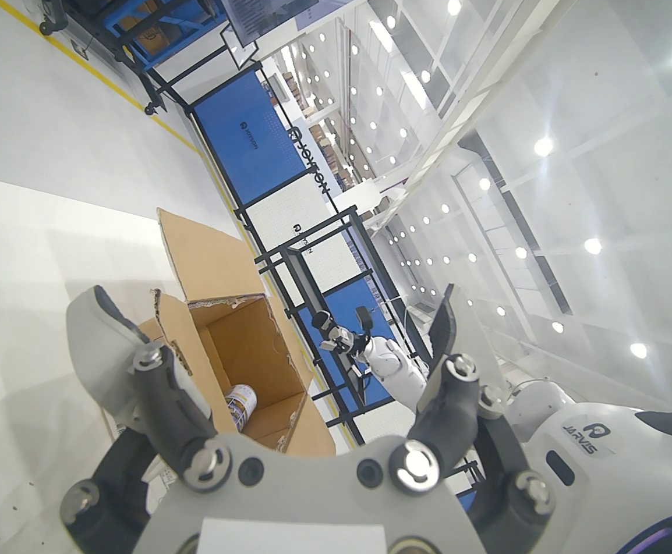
How much distance separates the camera from the spot at (x=279, y=113) (m)? 3.47 m.
Q: distance between the spot at (x=99, y=50) and the spot at (x=602, y=119) (m)? 5.32 m.
Which one is closer to the lens, the spot at (x=246, y=7) or the spot at (x=602, y=119), in this image? The spot at (x=246, y=7).
Is the camera more than 3 m away from the spot at (x=418, y=245)? Yes or no? Yes.
From this vantage point, how far off is the spot at (x=453, y=29) (m)? 3.81 m.
Give an estimate of the distance between the spot at (x=453, y=29) and the spot at (x=279, y=113). Give it in m. 2.75 m.
